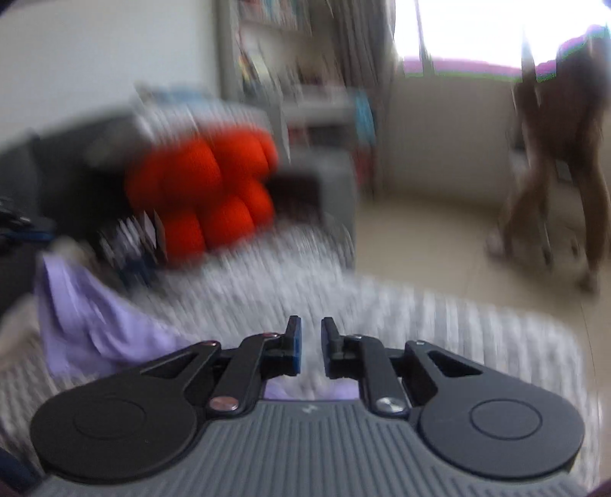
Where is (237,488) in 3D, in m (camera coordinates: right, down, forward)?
(-0.012, 0.039, 0.035)

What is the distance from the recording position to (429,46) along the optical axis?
153.3 centimetres

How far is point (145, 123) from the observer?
1.507ft

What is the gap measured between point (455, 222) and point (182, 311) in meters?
1.596

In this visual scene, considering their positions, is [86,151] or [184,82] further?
[184,82]

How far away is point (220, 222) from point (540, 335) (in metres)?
0.565

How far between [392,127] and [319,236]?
5.401 feet

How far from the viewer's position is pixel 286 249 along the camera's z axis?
0.538 metres

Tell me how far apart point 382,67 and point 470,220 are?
4.110 feet

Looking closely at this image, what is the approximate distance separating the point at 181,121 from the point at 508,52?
2175 millimetres

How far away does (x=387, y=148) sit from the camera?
76.05 inches

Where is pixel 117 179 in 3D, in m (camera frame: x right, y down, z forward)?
(-0.549, -0.221, 0.668)

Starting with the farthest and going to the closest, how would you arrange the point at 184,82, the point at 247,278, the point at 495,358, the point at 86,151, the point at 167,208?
the point at 184,82 > the point at 86,151 > the point at 167,208 > the point at 247,278 > the point at 495,358

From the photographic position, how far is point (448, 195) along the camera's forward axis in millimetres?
1857

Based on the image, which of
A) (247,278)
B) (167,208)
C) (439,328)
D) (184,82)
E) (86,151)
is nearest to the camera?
(439,328)

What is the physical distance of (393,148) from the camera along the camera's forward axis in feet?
6.292

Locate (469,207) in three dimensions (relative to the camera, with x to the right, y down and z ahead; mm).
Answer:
(1139, -337, 1754)

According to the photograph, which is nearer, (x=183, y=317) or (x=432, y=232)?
(x=183, y=317)

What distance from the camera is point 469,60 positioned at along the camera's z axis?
1415mm

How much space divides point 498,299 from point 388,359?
3.554ft

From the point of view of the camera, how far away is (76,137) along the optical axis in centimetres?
57.4

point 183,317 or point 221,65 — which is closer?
point 183,317

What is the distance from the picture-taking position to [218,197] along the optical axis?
54.1 centimetres
